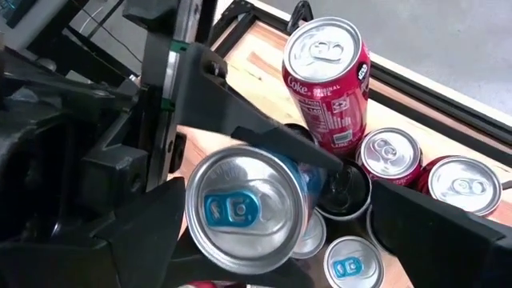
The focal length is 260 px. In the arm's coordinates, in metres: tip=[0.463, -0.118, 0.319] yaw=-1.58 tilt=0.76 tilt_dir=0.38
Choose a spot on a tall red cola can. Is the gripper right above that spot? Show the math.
Tall red cola can: at (328, 73)
Where the gripper would land: (286, 187)
Gap right in the image ≈ 0.019 m
Gap up in the image ≈ 0.074 m
Image right, in the arm's axes = (cos(yaw), sin(yaw)) = (cos(-1.58), sin(-1.58)) = (-0.009, -1.000)
Image up, in the arm's axes = (-sin(yaw), cos(yaw)) = (1.000, -0.009)
Move = gap right × image right + gap up × image up = 0.019 × (-0.009, -1.000) + 0.074 × (1.000, -0.009) = (0.074, -0.020) m
Target = tip + move = (0.463, -0.118) + (0.074, -0.020) = (0.537, -0.138) m
Distance to move = √(0.074² + (-0.020)²) = 0.077 m
Lined up (within 0.02 m)? 0.077 ≥ 0.02, so no
